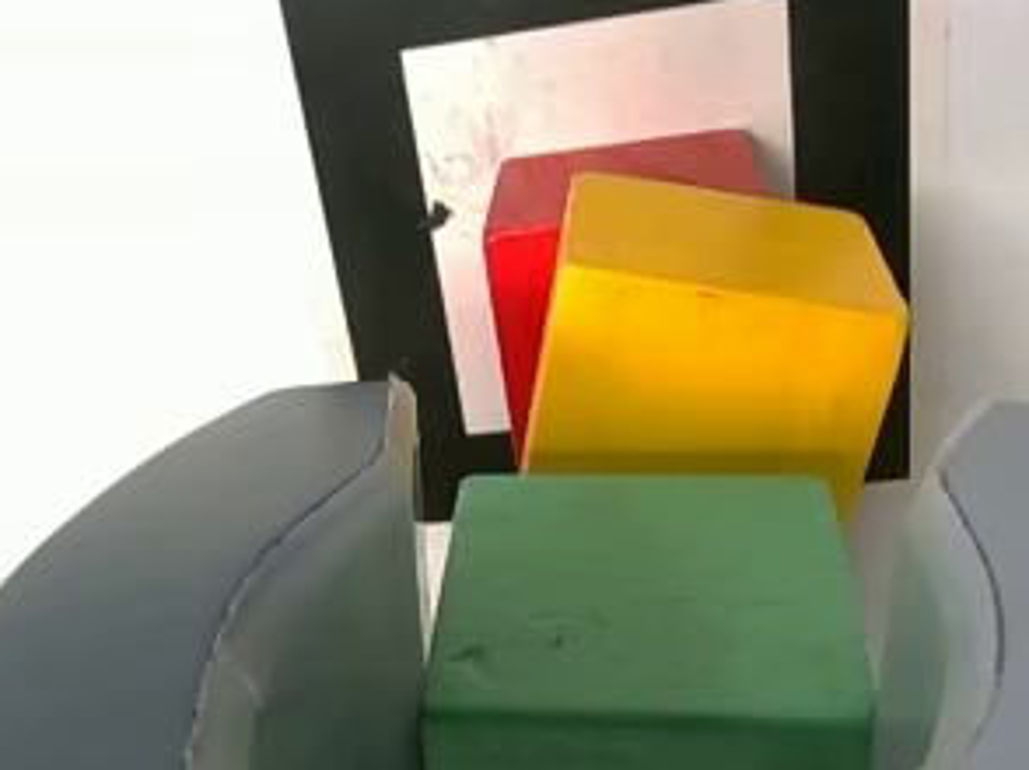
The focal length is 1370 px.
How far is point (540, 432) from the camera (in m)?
0.17
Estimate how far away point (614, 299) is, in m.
0.16
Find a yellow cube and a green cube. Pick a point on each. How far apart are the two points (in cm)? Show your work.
Yellow cube: at (712, 337), depth ≈ 15.9 cm
Green cube: at (649, 698), depth ≈ 11.8 cm
Offset across the image ≈ 3.9 cm
Depth offset = 15.9 - 11.8 = 4.1 cm
Straight-line distance = √(offset across the image² + depth offset²) = √(3.9² + 4.1²) = 5.7 cm
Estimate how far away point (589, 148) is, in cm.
22.7
